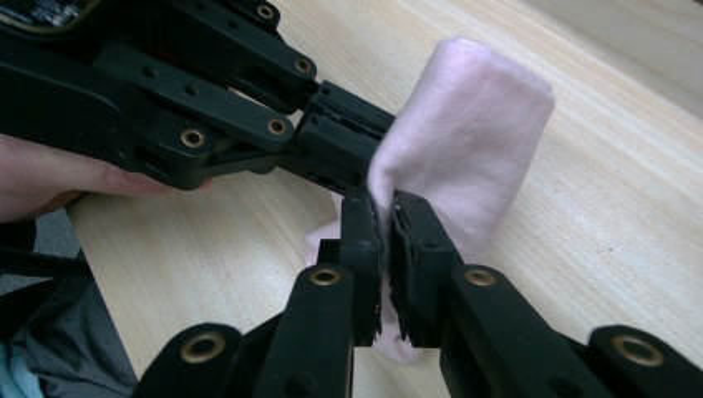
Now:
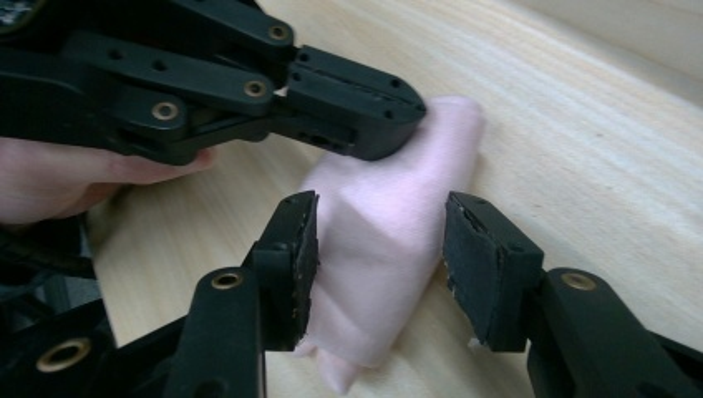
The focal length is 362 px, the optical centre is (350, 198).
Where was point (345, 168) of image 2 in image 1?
moved
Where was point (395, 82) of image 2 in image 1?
moved
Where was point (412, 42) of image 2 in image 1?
[440, 29]
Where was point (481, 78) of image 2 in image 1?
hidden
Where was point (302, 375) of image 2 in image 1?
hidden
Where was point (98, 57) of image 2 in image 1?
moved
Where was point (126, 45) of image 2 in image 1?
moved
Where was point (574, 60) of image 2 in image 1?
[587, 62]
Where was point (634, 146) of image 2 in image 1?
[637, 138]
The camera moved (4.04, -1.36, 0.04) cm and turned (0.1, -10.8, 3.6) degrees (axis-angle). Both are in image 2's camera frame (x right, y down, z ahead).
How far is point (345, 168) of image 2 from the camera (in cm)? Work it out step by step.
In image 1: it moved, so can't triangulate
Estimated depth ≈ 11.7 cm
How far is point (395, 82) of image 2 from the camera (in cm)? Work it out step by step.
In image 1: it moved, so can't triangulate
Estimated depth ≈ 10.5 cm
